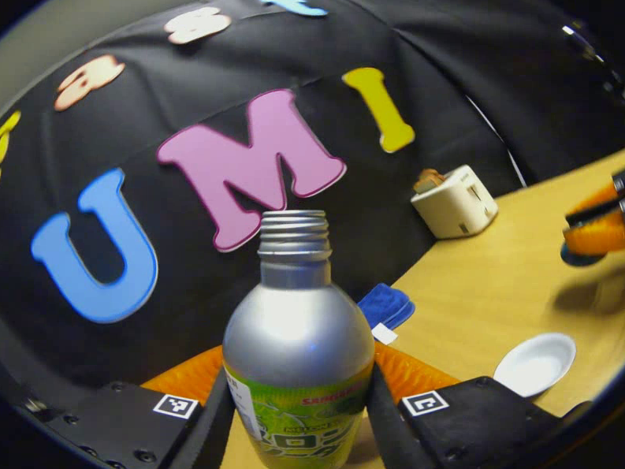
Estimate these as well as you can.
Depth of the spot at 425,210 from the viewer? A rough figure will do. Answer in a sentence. The distance from the camera to the spot at 425,210 is 70cm.
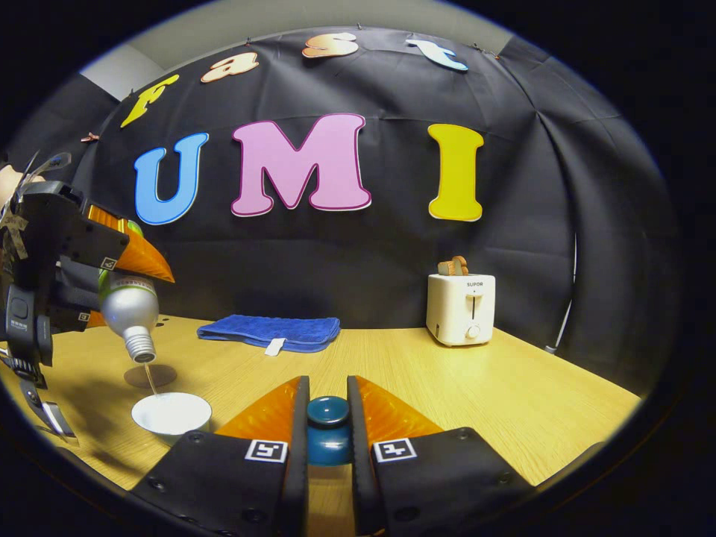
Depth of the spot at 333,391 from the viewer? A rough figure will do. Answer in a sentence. The distance from the camera to the spot at 333,391 is 31cm.
